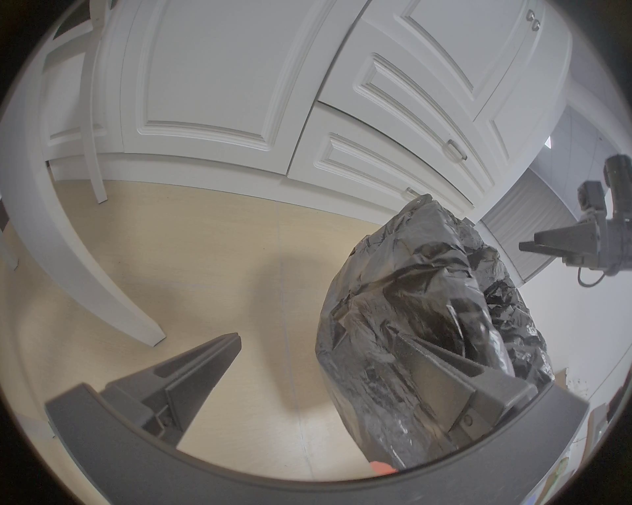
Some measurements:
1. Work out how far the point at (247, 303) is from the camera's viewpoint.
(A) 53.5 cm
(B) 111.5 cm
(C) 25.7 cm
(C) 25.7 cm
2. Answer this for the image: the point at (233, 384) closer to the camera than the point at (434, 237)?
(A) Yes
(B) No
(B) No
3. The point at (202, 196) — depth?
(A) 56.2 cm
(B) 22.0 cm
(C) 35.2 cm
(D) 13.8 cm
(C) 35.2 cm
4. How far is the point at (247, 303) located from the point at (434, 237)?
(A) 5.8 cm
(B) 12.4 cm
(C) 26.2 cm
(C) 26.2 cm
5. Estimate depth: the point at (295, 277).
(A) 32.4 cm
(B) 6.0 cm
(C) 10.6 cm
(D) 18.5 cm
(A) 32.4 cm
6. Can you tell how much farther the camera is from the point at (359, 121) than from the point at (312, 403)?
(A) 9.8 cm
(B) 18.7 cm
(A) 9.8 cm
7. In the actual world, the point at (312, 403) is how far from the point at (233, 384)?
(A) 11.5 cm
(B) 7.5 cm
(A) 11.5 cm
